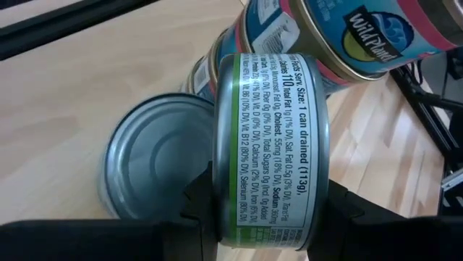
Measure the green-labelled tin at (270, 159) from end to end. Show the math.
True size: about 7.0 cm
Edge pixels: (268, 247), (273, 54)
Size in the image = sqrt((273 - 268)^2 + (247 - 54)^2) = 193 px
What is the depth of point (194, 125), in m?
0.13
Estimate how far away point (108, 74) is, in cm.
20.6
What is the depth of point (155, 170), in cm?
11.3
